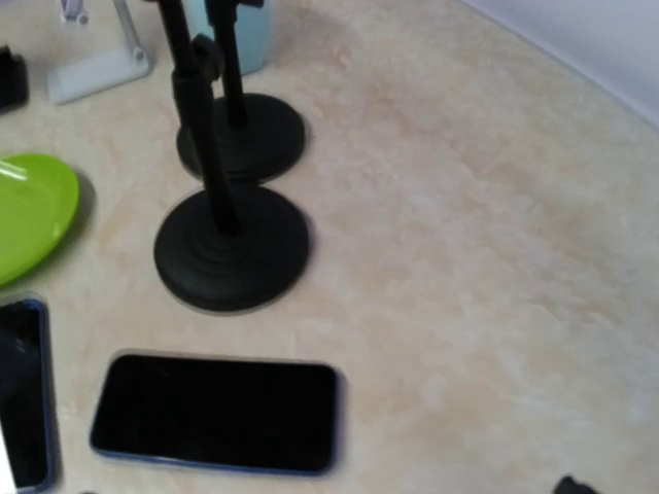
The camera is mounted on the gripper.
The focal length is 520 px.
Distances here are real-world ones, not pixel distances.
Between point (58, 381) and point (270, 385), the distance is 14.3 centimetres.
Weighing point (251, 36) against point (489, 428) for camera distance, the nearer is point (489, 428).
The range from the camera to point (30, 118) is 49.2 centimetres.
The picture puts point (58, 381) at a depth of 31.8 centimetres.
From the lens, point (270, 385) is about 31.2 centimetres away.
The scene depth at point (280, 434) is 29.2 centimetres.
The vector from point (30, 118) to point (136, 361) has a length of 32.4 centimetres.
